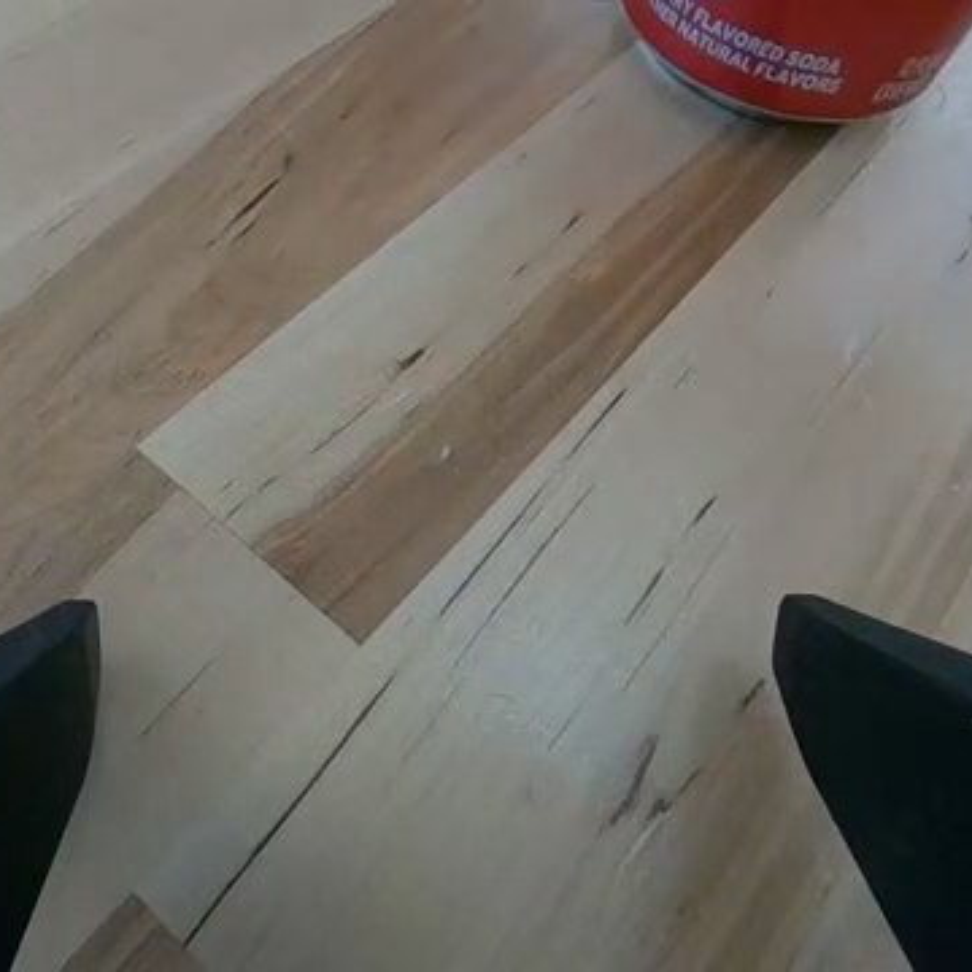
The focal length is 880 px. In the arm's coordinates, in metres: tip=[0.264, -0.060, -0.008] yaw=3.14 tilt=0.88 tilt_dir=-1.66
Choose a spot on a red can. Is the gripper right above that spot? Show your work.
Red can: pixel (795, 58)
Spot straight below the gripper: (428, 668)
Offset right in the picture ≈ 0.067 m
Offset up in the picture ≈ 0.108 m
Picture right, in the arm's axes = (cos(yaw), sin(yaw)) = (cos(3.14), sin(3.14)) = (-1.000, 0.002)
Picture up, in the arm's axes = (-sin(yaw), cos(yaw)) = (-0.002, -1.000)
Move = offset right × picture right + offset up × picture up = 0.067 × (-1.000, 0.002) + 0.108 × (-0.002, -1.000) = (-0.067, -0.108) m
Goal = tip + move = (0.264, -0.060) + (-0.067, -0.108) = (0.197, -0.168) m
Distance to move = √((-0.067)² + (-0.108)²) = 0.127 m
Lined up (within 0.02 m)? 0.127 ≥ 0.02, so no
